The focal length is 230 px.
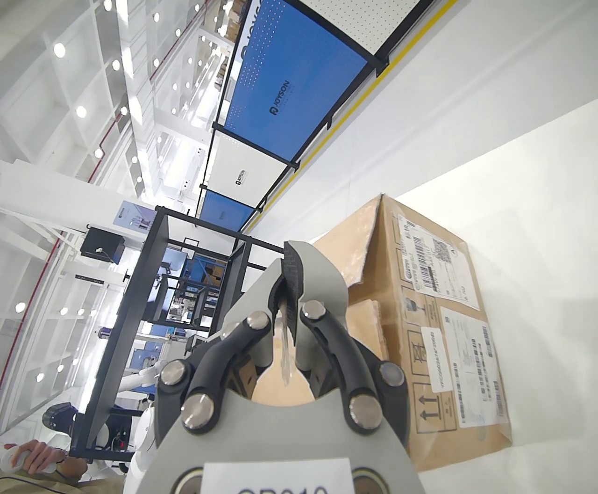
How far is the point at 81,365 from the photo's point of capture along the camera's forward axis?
4183mm

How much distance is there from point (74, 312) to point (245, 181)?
170.77 inches

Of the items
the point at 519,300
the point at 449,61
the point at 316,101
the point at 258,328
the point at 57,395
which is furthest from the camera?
the point at 57,395

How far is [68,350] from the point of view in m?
4.16

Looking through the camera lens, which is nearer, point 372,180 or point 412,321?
point 412,321

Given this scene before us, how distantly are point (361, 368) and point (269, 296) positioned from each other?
0.04 metres

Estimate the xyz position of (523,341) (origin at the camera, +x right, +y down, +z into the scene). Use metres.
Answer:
(0.241, 0.097, 0.213)

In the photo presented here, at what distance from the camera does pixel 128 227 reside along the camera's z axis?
3.60m

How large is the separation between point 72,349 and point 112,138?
412.6cm

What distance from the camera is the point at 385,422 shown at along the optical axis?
0.182 ft

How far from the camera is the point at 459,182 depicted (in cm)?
32.5

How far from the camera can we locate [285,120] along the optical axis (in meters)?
2.24

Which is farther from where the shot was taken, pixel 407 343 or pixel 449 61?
pixel 449 61

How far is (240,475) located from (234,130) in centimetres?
276.8

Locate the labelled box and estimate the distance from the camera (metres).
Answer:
(433, 322), 0.194 metres

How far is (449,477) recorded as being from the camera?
225mm

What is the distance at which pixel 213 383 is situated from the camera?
6.3 cm

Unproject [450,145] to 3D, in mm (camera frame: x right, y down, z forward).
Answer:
(752, -475, 1011)
